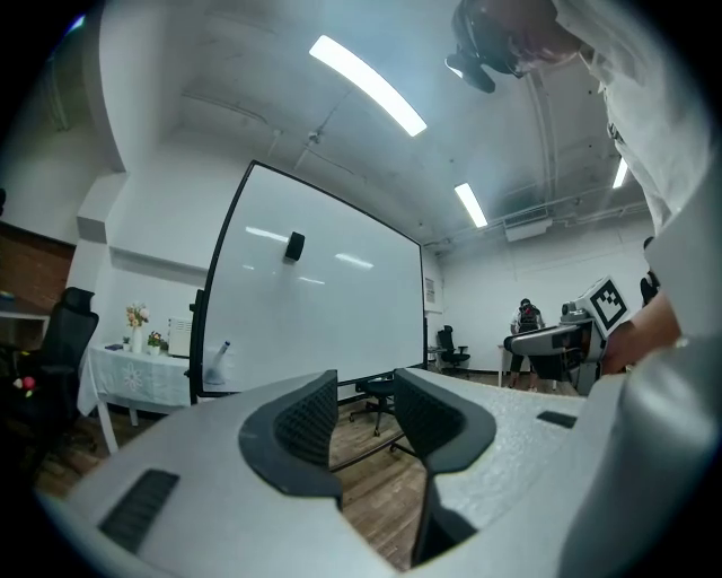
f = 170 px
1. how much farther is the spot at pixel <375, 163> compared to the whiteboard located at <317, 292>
1.46 m
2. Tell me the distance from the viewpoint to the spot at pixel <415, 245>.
1.26 m
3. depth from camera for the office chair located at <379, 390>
1.61 m
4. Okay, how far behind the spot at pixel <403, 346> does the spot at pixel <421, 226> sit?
2.21 m
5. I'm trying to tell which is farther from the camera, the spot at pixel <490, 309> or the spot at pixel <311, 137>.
The spot at pixel <490, 309>
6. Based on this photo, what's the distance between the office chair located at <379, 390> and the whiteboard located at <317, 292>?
1.43 m
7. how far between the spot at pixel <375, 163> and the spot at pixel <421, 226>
1.56 m
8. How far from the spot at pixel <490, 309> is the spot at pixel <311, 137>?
4.41 m
